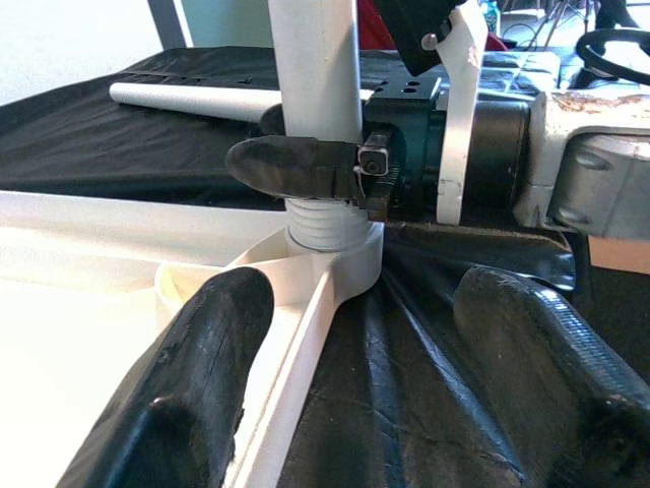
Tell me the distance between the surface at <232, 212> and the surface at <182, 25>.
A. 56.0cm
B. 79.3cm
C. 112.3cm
B. 79.3cm

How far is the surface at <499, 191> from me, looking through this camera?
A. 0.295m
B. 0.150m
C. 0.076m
B. 0.150m

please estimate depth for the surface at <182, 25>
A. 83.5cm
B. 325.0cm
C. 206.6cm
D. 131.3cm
A. 83.5cm

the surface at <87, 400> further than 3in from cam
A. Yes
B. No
A. Yes

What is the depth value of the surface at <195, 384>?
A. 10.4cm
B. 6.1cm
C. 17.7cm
B. 6.1cm

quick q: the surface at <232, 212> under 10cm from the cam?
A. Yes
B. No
B. No

